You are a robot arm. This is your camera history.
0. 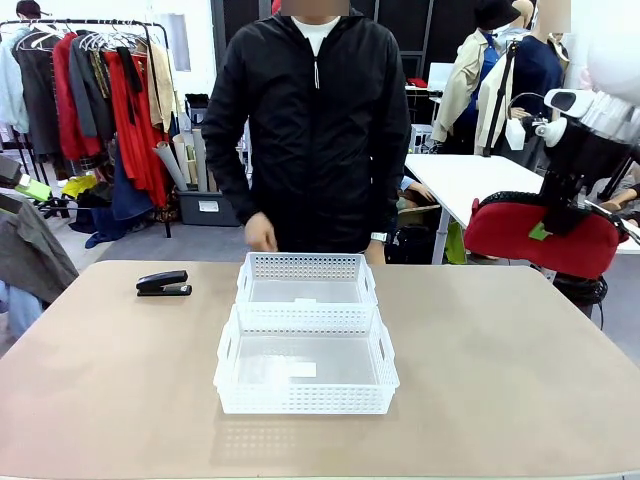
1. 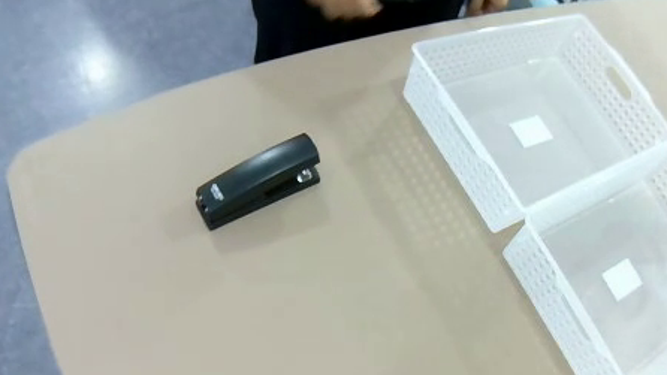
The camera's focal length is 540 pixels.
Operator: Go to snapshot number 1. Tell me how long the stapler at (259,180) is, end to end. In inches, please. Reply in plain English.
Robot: 4.6 in end to end.
